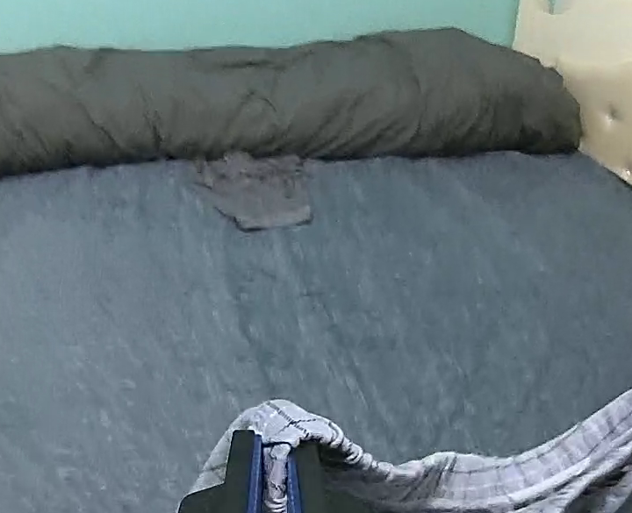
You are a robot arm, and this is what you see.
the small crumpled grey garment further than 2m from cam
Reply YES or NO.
NO
